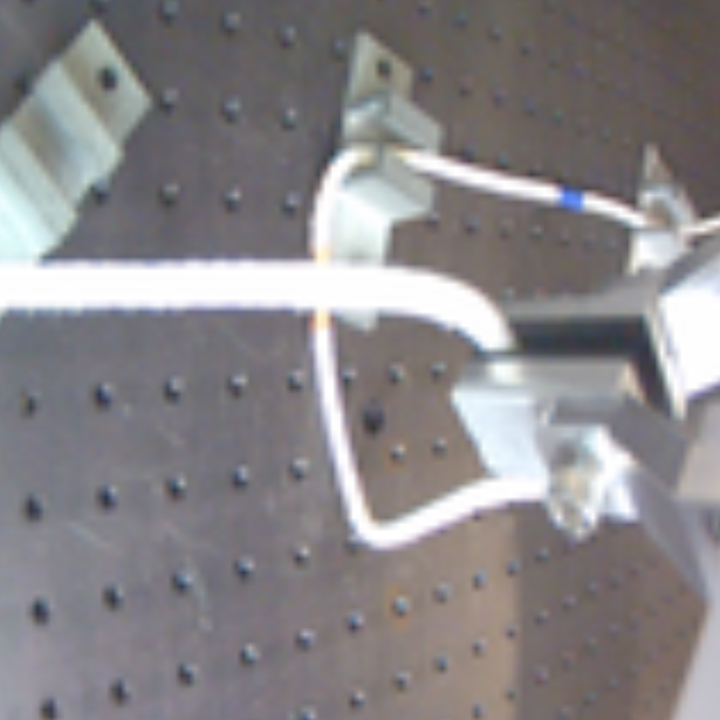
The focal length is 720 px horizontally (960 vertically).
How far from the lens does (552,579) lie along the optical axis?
1.196ft

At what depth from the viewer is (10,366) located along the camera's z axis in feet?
0.65

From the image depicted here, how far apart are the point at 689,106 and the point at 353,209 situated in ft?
1.09

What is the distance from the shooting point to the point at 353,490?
271mm

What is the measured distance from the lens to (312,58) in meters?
0.27

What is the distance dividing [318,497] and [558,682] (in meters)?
0.18

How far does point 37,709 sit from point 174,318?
10.6cm

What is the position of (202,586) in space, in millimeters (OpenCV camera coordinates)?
(-54, 58, 239)

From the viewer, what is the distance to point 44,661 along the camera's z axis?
202 millimetres

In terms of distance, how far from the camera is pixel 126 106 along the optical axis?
0.22 m

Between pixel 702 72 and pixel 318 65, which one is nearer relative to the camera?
pixel 318 65

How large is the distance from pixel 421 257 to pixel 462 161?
0.05 metres

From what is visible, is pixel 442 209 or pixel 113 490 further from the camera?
pixel 442 209

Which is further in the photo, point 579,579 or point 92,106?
point 579,579

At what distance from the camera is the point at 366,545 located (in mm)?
285

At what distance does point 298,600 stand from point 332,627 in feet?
0.06

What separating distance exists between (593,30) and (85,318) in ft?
1.06

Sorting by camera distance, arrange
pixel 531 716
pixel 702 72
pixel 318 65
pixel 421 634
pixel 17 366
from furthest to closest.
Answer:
pixel 702 72, pixel 531 716, pixel 421 634, pixel 318 65, pixel 17 366

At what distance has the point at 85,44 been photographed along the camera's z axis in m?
0.21

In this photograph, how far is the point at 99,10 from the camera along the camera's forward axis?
220mm

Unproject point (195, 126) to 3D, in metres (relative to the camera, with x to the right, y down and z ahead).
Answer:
(-0.057, -0.061, 0.239)

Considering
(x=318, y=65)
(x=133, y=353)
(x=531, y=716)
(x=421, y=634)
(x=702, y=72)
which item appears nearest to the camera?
(x=133, y=353)

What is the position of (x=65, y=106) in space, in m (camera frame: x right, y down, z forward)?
(-0.082, -0.054, 0.185)
